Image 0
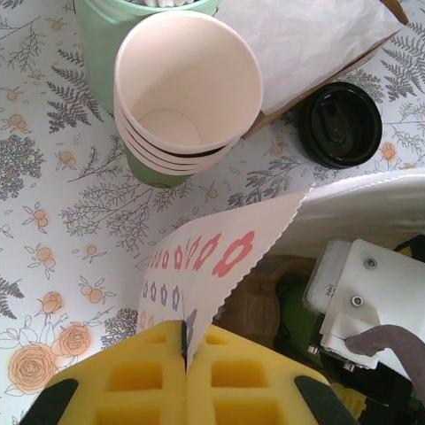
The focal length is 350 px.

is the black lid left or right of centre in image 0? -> right
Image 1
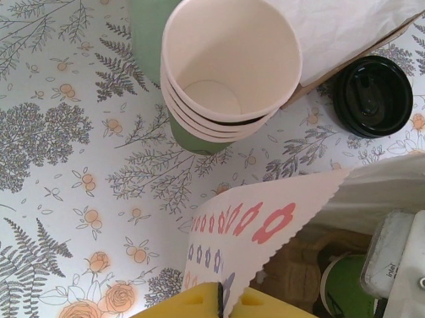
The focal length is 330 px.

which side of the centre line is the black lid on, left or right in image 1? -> right
